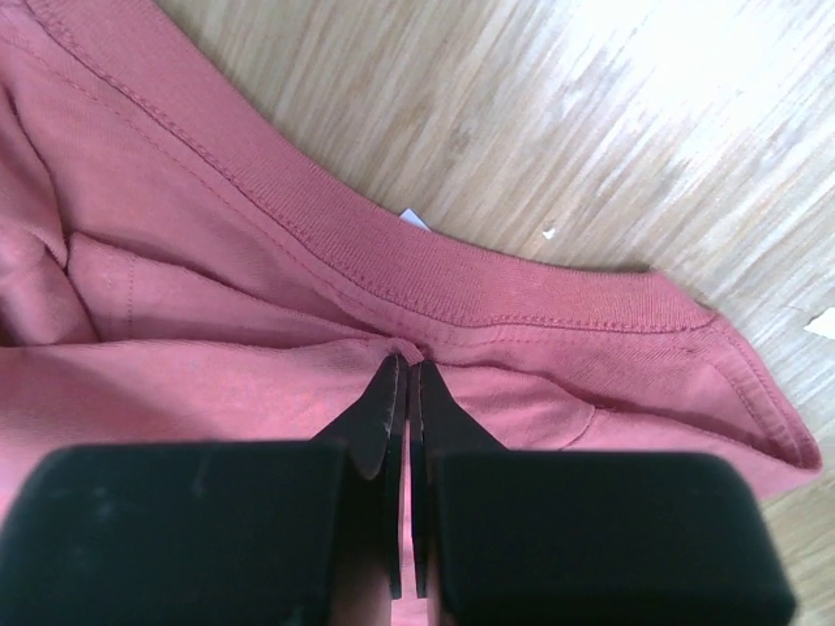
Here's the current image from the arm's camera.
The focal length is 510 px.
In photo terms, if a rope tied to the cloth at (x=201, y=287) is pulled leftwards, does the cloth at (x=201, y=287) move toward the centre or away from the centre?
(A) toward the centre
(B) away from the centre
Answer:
B
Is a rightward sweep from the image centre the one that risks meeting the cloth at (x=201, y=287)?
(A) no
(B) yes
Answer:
A
